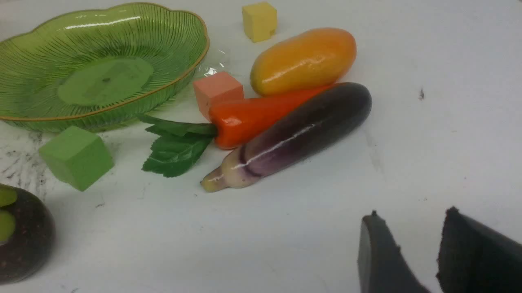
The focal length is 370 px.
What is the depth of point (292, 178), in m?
0.30
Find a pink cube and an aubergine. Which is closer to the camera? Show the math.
Pink cube: pixel (218, 88), depth ≈ 34.3 cm
Aubergine: pixel (334, 112), depth ≈ 30.4 cm
Compare the depths: 30.4 < 34.3
Answer: aubergine
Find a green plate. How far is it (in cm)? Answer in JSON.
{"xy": [104, 62], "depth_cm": 46.6}
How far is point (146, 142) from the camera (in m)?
0.34
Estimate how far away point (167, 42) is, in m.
0.47
